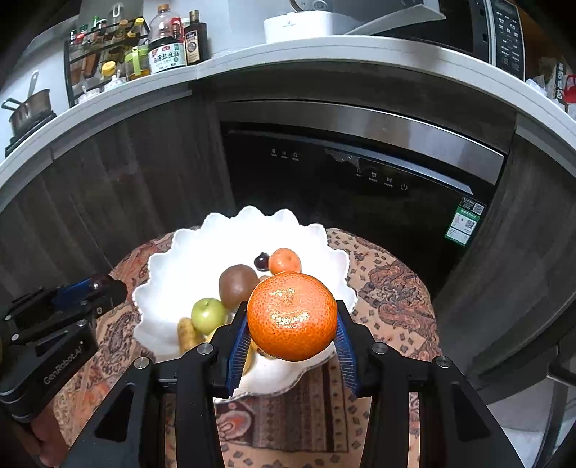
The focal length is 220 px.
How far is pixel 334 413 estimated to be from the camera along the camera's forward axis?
0.20 metres

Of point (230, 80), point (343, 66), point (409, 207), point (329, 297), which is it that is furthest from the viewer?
point (230, 80)

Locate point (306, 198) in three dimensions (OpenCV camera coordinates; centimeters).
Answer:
(3.5, -10.8, 47.5)

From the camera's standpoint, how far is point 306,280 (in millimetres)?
102

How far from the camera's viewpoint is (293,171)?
44.9 cm

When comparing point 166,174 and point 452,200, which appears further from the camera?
point 166,174

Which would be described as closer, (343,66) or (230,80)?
(343,66)

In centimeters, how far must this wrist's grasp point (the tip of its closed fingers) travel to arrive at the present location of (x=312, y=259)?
18.8

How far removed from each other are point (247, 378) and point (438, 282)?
1.308 feet

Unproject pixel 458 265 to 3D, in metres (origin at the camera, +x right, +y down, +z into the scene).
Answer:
(0.315, 0.033, 0.332)

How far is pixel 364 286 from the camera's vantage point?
318mm

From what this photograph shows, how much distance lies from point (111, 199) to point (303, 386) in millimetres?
511

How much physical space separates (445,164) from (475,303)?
11.99 inches

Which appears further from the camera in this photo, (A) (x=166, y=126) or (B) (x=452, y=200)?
(A) (x=166, y=126)

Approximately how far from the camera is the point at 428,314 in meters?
0.27

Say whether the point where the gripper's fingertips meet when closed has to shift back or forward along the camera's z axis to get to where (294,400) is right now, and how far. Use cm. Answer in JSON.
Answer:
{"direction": "forward", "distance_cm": 8.2}

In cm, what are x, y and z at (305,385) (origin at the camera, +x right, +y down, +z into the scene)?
(1.7, 16.0, 22.4)

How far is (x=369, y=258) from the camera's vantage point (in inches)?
14.09

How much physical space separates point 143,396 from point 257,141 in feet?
1.62

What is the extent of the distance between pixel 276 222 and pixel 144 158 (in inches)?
13.95

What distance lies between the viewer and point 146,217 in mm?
465

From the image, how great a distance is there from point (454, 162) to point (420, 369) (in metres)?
0.31

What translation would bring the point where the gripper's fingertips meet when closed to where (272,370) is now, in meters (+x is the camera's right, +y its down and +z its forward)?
(-0.022, 0.103, 0.095)

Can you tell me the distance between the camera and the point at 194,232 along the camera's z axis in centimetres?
33.9

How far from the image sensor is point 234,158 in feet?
1.74

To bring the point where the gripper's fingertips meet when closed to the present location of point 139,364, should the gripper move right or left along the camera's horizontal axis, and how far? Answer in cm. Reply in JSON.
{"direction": "left", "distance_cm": 5.6}

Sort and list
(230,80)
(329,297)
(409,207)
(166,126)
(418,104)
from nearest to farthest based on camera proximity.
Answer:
1. (329,297)
2. (418,104)
3. (409,207)
4. (230,80)
5. (166,126)
